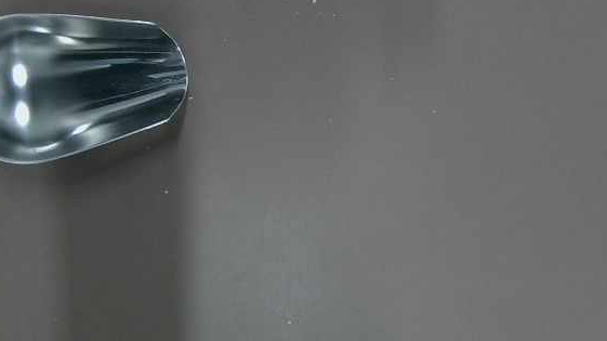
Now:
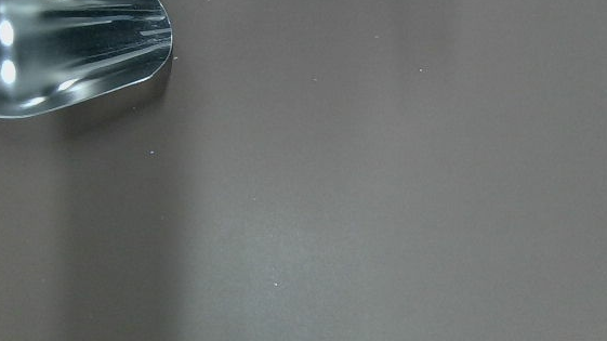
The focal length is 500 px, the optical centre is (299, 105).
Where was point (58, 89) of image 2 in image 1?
[74, 132]
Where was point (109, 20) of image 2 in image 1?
[125, 62]
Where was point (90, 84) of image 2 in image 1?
[107, 127]
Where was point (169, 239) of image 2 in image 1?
[182, 279]
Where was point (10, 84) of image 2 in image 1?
[24, 127]
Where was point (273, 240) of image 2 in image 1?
[286, 280]
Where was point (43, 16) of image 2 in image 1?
[58, 59]
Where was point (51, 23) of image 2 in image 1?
[65, 66]
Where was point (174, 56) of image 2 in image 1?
[190, 97]
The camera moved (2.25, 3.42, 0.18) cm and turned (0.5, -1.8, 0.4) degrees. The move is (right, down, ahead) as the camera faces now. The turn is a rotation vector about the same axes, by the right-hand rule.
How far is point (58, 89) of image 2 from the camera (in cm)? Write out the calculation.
Same point in image 1: (74, 132)
Lens distortion: small
Corrected for the turn = (74, 132) rotated by (-0.5, 1.8, -0.4) degrees = (93, 137)
Shift in y = 137 - 89 = 48 px
Pixels from centre = 137 - 105 = 32 px
Depth = (focal length * move down - pixels from centre * move ahead) / shift = (500 * 3.42 - 32 * 0.18) / 48 = (1710 - 5.76) / 48 = 1704.24 / 48 = 35.5 cm
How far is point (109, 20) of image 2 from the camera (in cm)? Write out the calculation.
Same point in image 1: (125, 62)
Lens distortion: small
Corrected for the turn = (125, 62) rotated by (-0.5, 1.8, -0.4) degrees = (142, 68)
Shift in y = 68 - 20 = 48 px
Pixels from centre = 68 - 105 = -37 px
Depth = (focal length * move down - pixels from centre * move ahead) / shift = (500 * 3.42 - (-37) * 0.18) / 48 = (1710 - (-6.66)) / 48 = 1716.66 / 48 = 35.8 cm
